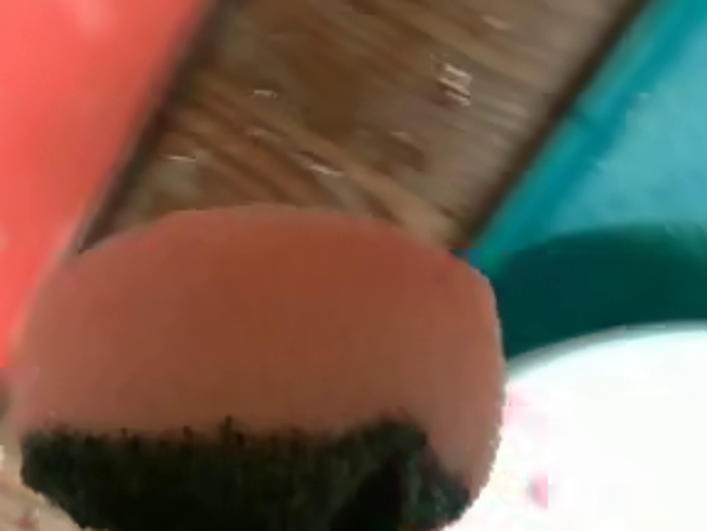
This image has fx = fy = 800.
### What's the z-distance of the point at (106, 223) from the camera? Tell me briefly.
The point at (106, 223) lies at roughly 24.9 centimetres from the camera.

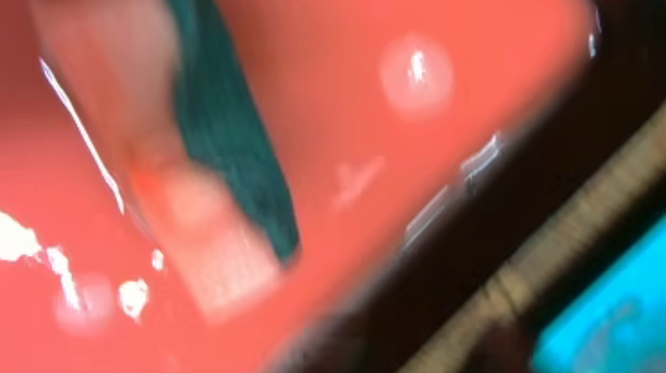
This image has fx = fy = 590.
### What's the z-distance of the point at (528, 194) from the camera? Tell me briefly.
The point at (528, 194) lies at roughly 19.2 centimetres from the camera.

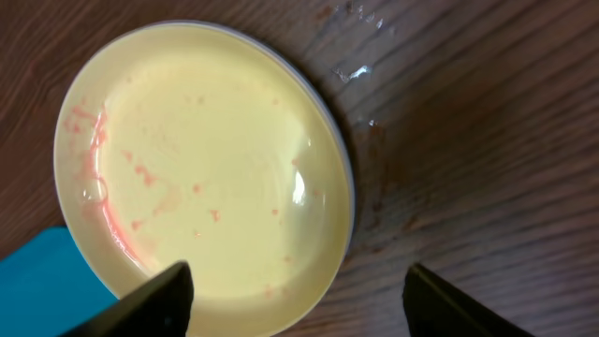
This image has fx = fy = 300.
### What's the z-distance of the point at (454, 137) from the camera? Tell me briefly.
The point at (454, 137) lies at roughly 14.9 centimetres from the camera.

